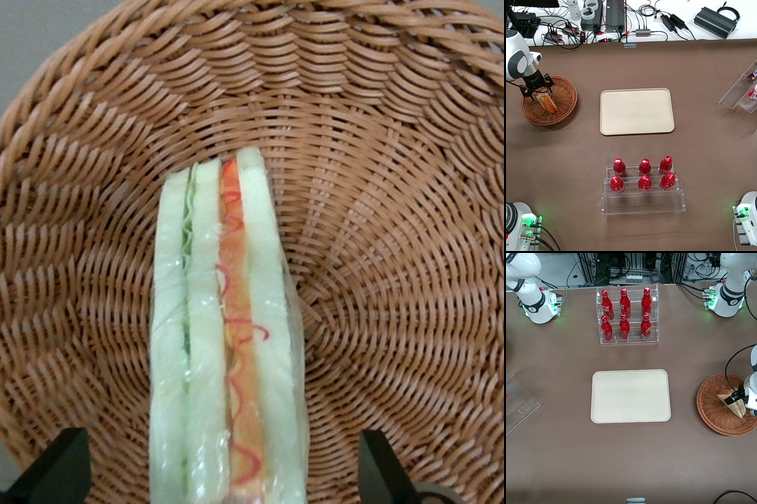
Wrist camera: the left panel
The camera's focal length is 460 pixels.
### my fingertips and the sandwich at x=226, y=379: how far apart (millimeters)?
About 25 millimeters.

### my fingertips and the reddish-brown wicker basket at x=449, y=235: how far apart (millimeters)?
About 143 millimeters.

